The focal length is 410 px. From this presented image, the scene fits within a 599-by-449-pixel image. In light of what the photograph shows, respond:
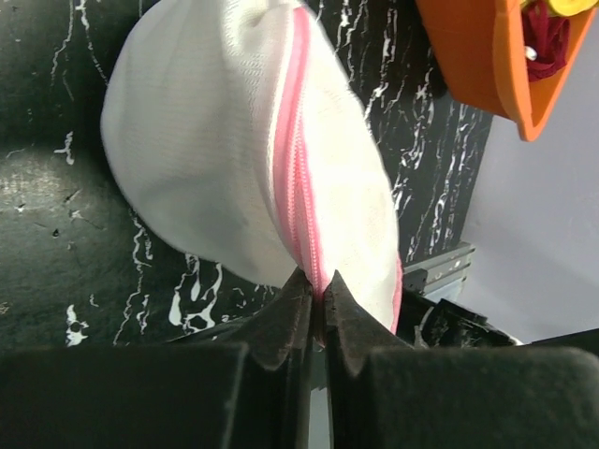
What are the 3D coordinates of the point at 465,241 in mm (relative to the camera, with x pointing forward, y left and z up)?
(710, -300, -31)

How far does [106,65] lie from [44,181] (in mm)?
65

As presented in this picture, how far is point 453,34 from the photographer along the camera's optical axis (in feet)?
1.175

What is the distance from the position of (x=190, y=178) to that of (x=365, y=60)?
0.807 feet

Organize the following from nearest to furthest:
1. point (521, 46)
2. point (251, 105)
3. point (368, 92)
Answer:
1. point (251, 105)
2. point (521, 46)
3. point (368, 92)

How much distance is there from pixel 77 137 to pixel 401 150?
324mm

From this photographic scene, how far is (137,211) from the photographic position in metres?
0.219

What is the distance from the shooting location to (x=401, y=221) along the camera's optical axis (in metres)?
0.493

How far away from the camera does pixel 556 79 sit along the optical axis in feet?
1.439

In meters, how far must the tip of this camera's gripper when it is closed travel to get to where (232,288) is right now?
0.181

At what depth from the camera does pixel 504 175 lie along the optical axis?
2.136 ft

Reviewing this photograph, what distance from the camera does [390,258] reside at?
6.79 inches

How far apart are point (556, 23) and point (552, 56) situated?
0.109 ft

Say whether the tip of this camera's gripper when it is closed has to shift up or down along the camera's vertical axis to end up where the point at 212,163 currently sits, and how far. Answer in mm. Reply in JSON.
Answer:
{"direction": "up", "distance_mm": 41}

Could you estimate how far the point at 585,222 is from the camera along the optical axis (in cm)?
58.0

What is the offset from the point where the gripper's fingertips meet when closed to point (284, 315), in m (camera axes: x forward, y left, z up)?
(-0.052, 0.010, -0.003)

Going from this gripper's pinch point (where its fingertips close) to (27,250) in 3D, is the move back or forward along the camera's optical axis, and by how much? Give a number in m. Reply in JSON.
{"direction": "forward", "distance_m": 0.057}

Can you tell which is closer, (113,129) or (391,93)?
(113,129)

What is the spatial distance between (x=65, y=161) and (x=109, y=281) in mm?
73

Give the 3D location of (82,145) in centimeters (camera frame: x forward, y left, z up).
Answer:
(21.0, 10.9, 4.0)

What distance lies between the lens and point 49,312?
0.730 feet

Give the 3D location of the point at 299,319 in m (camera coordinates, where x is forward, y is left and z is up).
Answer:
(0.095, 0.000, -0.022)

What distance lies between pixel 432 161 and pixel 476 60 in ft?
0.514

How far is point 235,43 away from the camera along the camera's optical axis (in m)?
0.135

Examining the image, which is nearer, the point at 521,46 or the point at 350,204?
the point at 350,204

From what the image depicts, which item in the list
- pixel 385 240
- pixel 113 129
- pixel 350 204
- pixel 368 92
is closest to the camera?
pixel 350 204

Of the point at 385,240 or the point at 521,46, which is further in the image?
the point at 521,46
